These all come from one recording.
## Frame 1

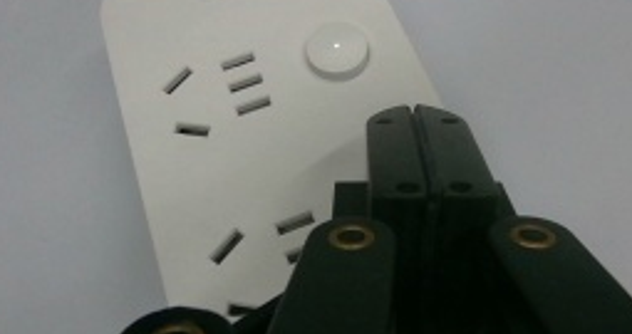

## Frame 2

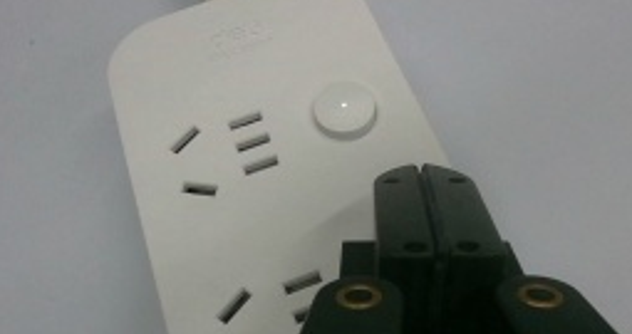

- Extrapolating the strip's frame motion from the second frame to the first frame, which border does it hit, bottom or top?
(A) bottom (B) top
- B
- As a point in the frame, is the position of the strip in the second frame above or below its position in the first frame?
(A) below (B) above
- A
